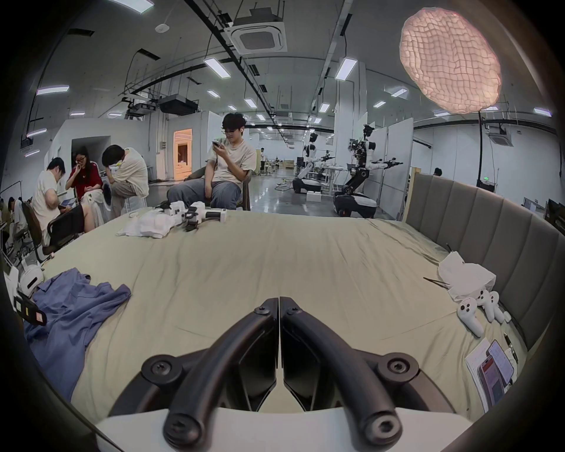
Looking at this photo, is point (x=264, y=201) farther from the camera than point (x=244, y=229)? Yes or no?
yes
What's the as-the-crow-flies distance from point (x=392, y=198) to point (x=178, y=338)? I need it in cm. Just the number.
330.8
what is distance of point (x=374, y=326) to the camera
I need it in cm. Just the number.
28.7
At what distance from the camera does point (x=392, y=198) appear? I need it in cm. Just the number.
260.1
